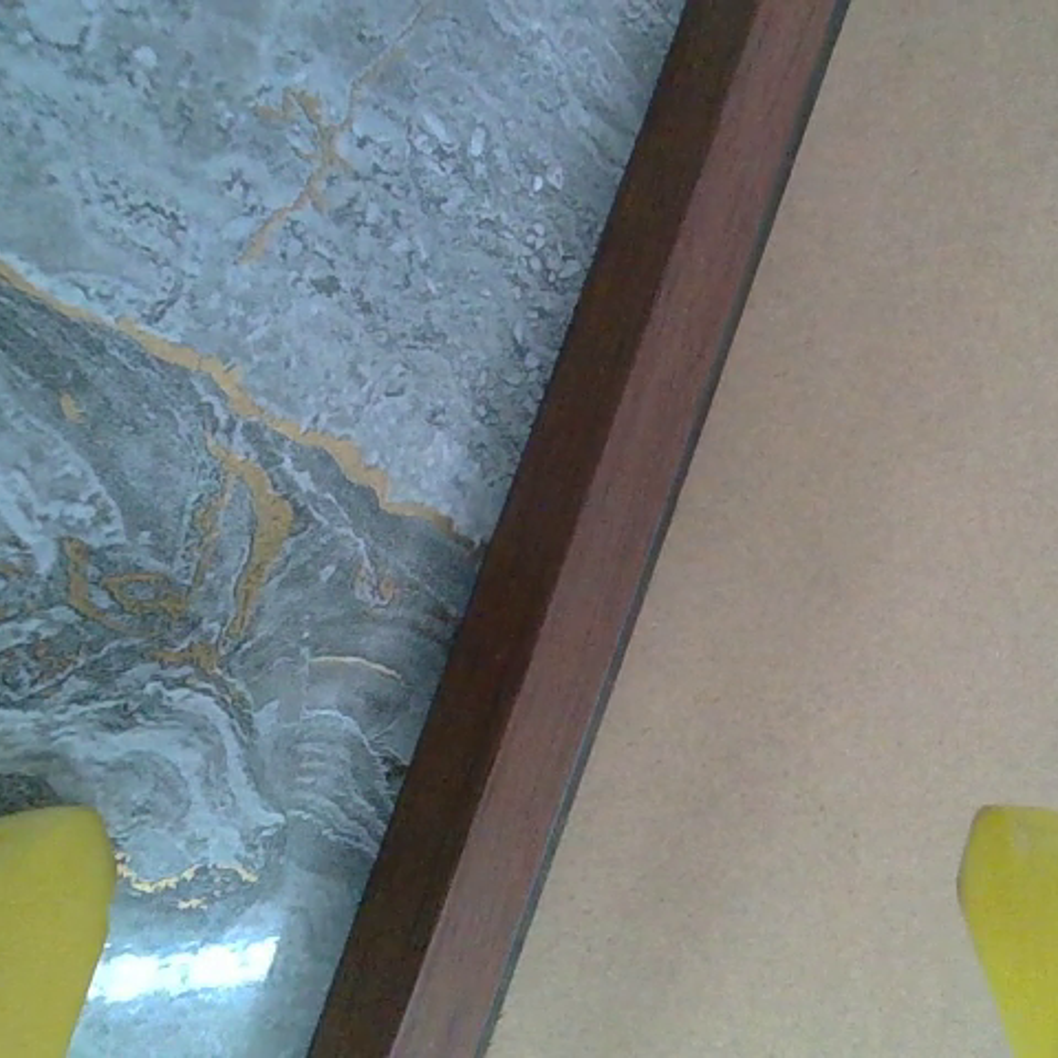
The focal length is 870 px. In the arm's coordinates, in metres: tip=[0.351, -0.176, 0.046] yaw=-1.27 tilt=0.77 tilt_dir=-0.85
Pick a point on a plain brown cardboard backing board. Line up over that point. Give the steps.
Plain brown cardboard backing board: pixel (948, 243)
Spot straight below the gripper: (380, 763)
Error right in the image ≈ 0.142 m
Error up in the image ≈ 0.080 m
Image right, in the arm's axes = (cos(yaw), sin(yaw)) = (cos(-1.27), sin(-1.27)) = (0.296, -0.955)
Image up, in the arm's axes = (-sin(yaw), cos(yaw)) = (0.955, 0.296)
Move = error right · image right + error up · image up = 0.142 · (0.296, -0.955) + 0.080 · (0.955, 0.296) = (0.118, -0.112) m
New position = tip + move = (0.351, -0.176) + (0.118, -0.112) = (0.469, -0.288) m
Distance to move = √(0.118² + (-0.112)²) = 0.163 m
Already lined up (within 0.02 m)? 0.163 ≥ 0.02, so no
